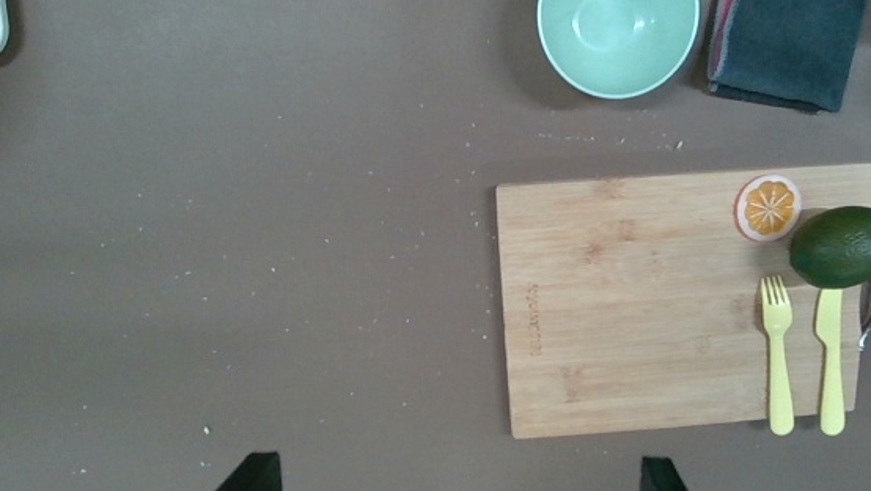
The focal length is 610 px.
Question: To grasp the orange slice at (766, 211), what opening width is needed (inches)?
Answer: 2.2 in, roughly.

